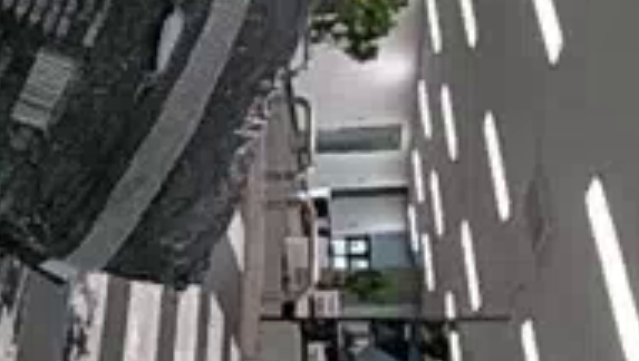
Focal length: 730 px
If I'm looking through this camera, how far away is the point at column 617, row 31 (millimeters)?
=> Roughly 4523 mm
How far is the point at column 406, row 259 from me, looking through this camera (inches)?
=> Roughly 405.4 in
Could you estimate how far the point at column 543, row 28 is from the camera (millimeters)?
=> Roughly 5707 mm
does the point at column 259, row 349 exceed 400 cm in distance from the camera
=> Yep
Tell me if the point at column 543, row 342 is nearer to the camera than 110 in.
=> Nope
